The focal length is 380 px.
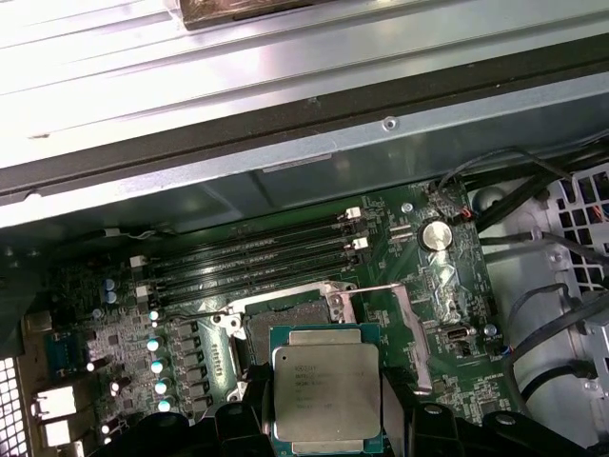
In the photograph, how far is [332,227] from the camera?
26.2 cm

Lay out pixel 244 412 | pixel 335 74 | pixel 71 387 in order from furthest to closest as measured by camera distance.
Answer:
1. pixel 335 74
2. pixel 71 387
3. pixel 244 412

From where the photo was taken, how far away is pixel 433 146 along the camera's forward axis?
16.4 cm

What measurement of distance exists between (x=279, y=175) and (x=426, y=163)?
0.088m

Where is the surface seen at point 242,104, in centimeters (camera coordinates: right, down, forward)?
(-4.9, -10.1, 29.2)

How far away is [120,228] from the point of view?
0.719 feet

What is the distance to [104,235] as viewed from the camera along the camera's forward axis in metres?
0.219

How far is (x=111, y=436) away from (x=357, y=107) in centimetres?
26.2

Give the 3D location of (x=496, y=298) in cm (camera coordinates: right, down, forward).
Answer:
(13.9, 4.7, 27.2)

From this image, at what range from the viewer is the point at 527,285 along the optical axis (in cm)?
27.3

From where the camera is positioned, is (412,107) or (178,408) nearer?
(412,107)

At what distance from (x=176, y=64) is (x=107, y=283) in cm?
17.6

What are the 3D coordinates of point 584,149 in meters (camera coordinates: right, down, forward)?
(0.179, -0.054, 0.238)

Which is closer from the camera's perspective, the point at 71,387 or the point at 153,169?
the point at 153,169

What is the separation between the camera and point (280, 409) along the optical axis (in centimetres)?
14.7

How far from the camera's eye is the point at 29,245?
7.93 inches

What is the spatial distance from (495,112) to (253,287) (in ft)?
0.620

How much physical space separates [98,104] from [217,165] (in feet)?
0.777

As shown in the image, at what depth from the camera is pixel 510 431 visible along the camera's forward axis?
0.095 metres

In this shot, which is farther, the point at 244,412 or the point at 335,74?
the point at 335,74

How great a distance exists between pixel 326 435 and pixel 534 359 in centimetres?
19.6

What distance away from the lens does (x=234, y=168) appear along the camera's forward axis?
0.118m

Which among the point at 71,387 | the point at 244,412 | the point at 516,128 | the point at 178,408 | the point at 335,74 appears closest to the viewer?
the point at 244,412
